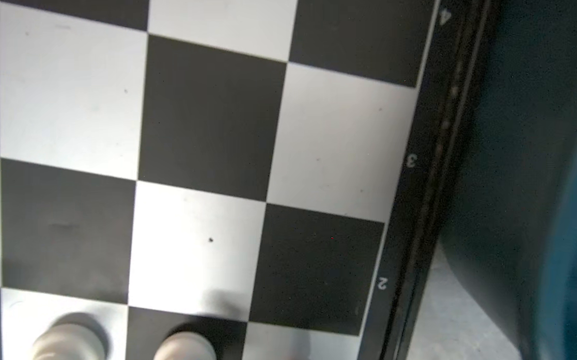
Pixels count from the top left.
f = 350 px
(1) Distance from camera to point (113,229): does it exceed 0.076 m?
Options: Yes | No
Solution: Yes
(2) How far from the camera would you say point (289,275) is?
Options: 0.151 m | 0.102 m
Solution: 0.102 m
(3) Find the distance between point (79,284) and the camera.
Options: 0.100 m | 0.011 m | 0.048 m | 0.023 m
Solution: 0.100 m
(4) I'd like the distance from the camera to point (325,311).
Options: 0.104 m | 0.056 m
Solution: 0.104 m
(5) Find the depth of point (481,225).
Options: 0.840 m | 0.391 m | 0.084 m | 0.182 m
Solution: 0.084 m
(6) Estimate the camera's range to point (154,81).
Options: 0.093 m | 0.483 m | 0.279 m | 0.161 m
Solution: 0.093 m
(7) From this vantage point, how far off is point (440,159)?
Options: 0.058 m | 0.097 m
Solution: 0.097 m
